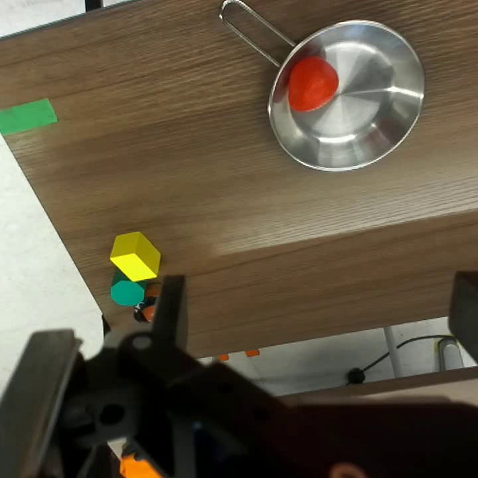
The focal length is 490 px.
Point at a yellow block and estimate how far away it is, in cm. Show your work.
Pixel: (135, 256)
Endpoints: (116, 237), (155, 276)
Size in pixels = sqrt((155 - 116)^2 + (276 - 237)^2) = 55 px
Real size ≈ 6.2 cm
Depth = focal length * real size / size in pixels = 490 * 6.2 / 55 = 55.2 cm
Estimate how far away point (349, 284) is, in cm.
58.0
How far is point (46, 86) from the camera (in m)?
0.439
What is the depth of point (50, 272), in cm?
142.5
